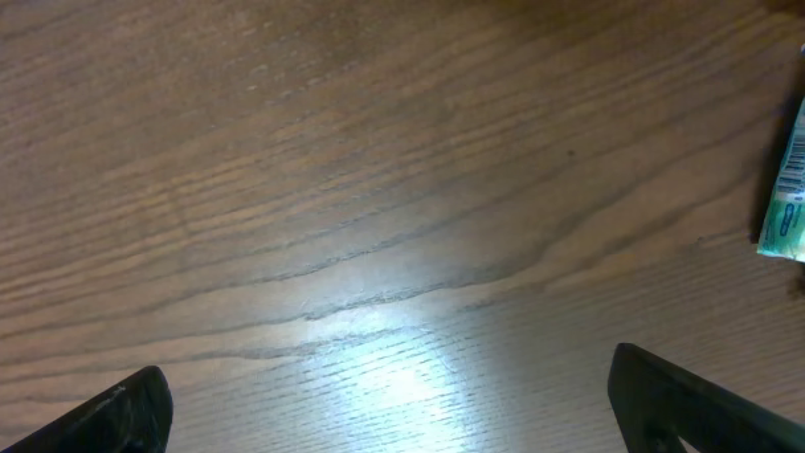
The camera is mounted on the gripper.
The Euclidean distance from the gripper fingertips to the pale green wipes packet is 22 cm.
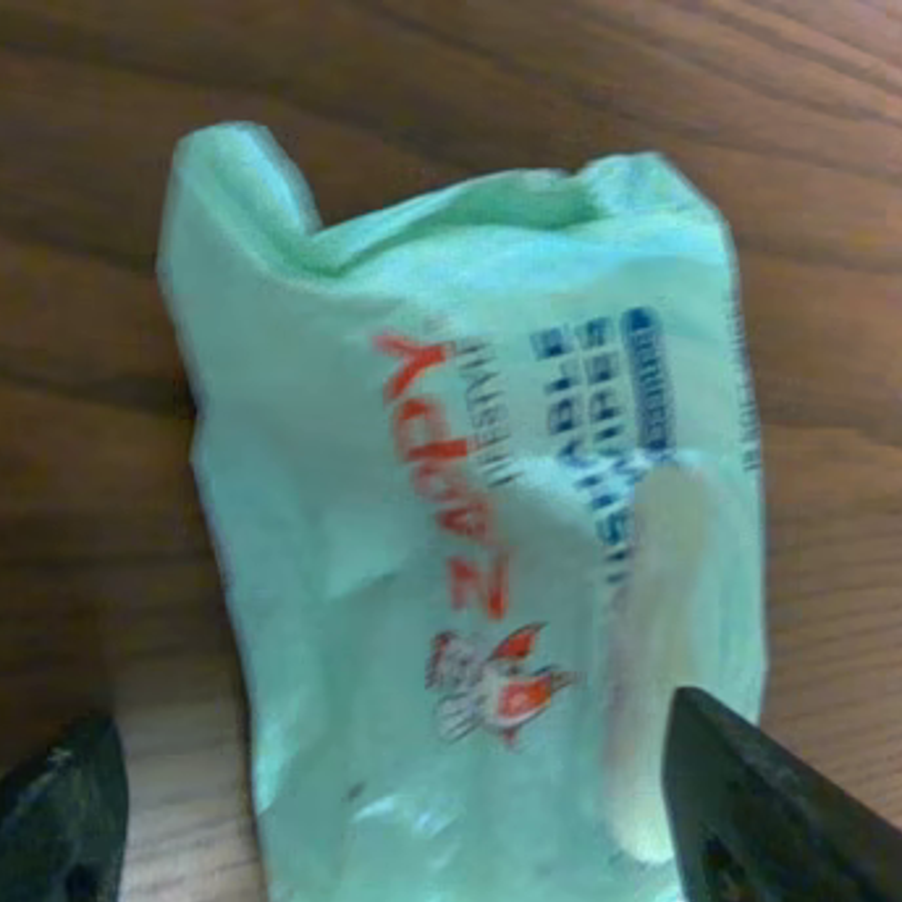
The Euclidean distance from the gripper fingertips to the pale green wipes packet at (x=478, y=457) is 4 cm.
